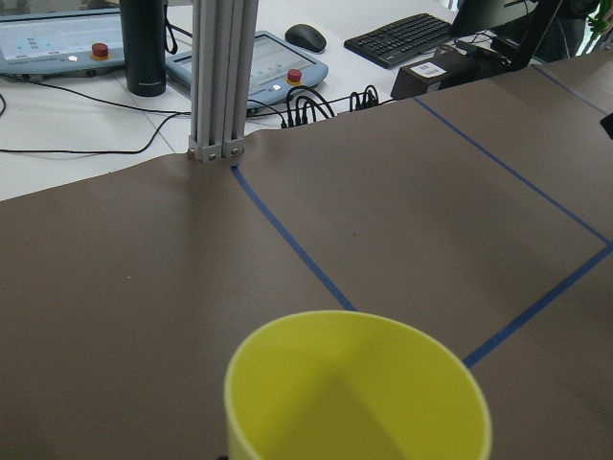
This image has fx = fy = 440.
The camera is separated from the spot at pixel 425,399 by 16 cm.
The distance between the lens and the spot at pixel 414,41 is 118 cm.
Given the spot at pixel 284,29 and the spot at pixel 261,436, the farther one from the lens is the spot at pixel 284,29.
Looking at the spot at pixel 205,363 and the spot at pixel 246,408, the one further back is the spot at pixel 205,363.
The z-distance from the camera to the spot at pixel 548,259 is 56 cm.
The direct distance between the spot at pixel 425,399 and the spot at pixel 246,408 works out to 6 cm.
